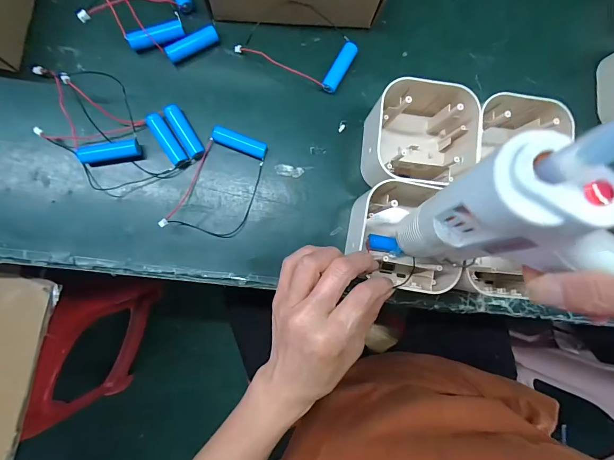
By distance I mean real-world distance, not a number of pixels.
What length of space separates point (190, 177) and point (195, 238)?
0.058m

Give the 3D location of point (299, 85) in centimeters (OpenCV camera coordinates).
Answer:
(-0.7, -14.1, 32.6)

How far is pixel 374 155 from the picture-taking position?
13.30 inches

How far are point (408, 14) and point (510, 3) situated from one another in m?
0.111

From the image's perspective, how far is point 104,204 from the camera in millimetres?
307

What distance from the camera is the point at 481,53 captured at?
13.84 inches

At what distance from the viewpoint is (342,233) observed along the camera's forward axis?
336mm

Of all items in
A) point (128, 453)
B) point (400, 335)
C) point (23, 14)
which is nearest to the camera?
point (23, 14)

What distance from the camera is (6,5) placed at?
277 millimetres

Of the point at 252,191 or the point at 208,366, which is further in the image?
the point at 208,366

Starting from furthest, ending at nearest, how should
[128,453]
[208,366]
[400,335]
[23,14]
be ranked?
[208,366] → [128,453] → [400,335] → [23,14]

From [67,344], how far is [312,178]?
59.3 cm

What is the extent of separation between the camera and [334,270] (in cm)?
23.4

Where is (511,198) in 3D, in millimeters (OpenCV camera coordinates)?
(81, -12, 133)

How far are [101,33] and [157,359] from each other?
974mm

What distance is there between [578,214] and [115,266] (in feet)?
1.081

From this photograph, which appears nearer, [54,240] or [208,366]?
[54,240]

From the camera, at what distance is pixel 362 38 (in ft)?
1.115

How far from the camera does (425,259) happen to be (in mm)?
285

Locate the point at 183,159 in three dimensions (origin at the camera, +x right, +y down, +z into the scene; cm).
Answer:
(-11.3, -6.5, 30.8)

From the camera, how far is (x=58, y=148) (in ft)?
0.990

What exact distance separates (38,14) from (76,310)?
517mm

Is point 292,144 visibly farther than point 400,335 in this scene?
No
